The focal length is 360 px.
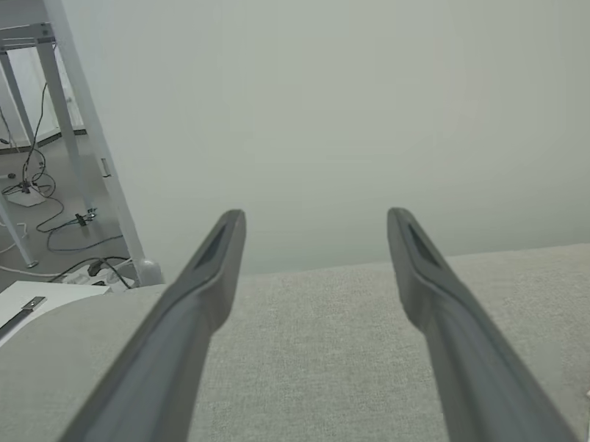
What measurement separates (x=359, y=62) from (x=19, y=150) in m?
2.954

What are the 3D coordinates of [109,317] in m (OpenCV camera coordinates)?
(-0.207, 0.107, 0.406)

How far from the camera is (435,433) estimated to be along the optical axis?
247 millimetres

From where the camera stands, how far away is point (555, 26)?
46.5cm

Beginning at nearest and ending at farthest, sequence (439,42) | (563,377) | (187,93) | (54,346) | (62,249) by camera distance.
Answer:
1. (563,377)
2. (54,346)
3. (439,42)
4. (187,93)
5. (62,249)

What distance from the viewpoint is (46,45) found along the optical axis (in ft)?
3.773

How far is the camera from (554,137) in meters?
0.546

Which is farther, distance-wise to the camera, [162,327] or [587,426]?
[587,426]

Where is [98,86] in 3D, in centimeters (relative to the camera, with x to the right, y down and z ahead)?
(-30.9, -21.2, 54.5)

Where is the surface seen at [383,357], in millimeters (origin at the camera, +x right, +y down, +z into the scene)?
(73, 114, 304)

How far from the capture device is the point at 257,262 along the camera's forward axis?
2.297 feet

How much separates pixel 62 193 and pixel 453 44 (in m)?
1.932

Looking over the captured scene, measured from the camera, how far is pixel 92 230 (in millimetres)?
1419

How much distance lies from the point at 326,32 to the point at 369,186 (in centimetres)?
25.3

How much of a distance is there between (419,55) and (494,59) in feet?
0.362

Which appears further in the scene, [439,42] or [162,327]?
[439,42]

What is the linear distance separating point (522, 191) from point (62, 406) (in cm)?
68.1

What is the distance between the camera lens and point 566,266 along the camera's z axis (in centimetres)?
39.5

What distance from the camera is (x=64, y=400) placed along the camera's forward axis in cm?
31.0

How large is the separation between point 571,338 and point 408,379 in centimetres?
14.9

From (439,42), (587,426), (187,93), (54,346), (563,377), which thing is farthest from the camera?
(187,93)

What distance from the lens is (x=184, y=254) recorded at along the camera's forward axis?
70.2 centimetres
